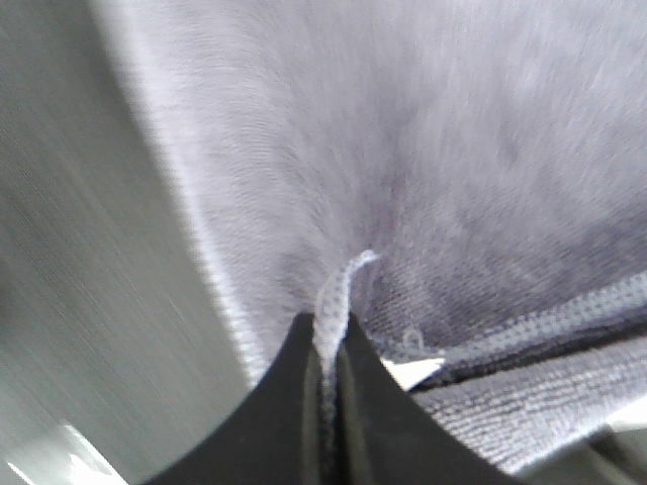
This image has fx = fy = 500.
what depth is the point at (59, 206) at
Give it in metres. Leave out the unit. 0.244
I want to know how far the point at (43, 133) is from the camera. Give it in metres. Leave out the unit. 0.234
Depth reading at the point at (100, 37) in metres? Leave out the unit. 0.225
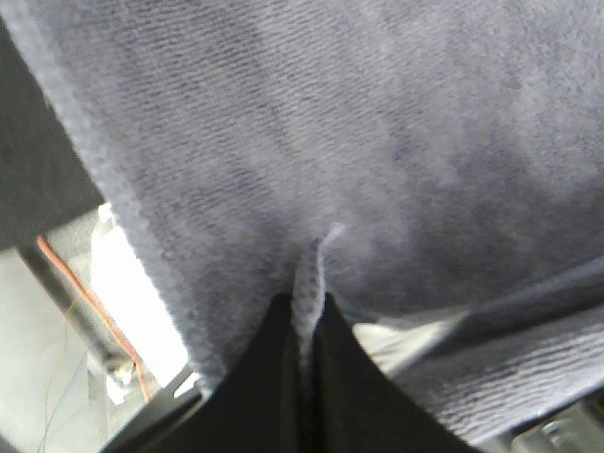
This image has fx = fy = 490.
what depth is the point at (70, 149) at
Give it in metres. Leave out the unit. 0.191
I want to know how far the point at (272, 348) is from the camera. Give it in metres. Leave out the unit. 0.091
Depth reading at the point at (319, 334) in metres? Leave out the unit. 0.097
